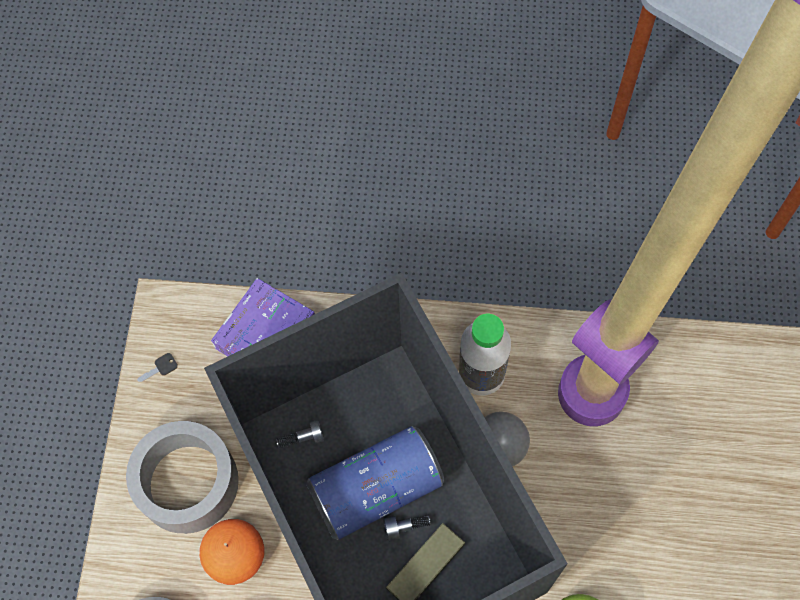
Q: Does the bolt near [303, 435] fall at a range of less than 200 centimeters from the camera? True or false?
A: true
Q: Determine whether the key near [161, 367] or the point at [286, 284] is closer to the camera.
A: the key near [161, 367]
Q: Which is nearer to the camera, would you say: the point at [190, 171] or the bottle near [484, 354]?
A: the bottle near [484, 354]
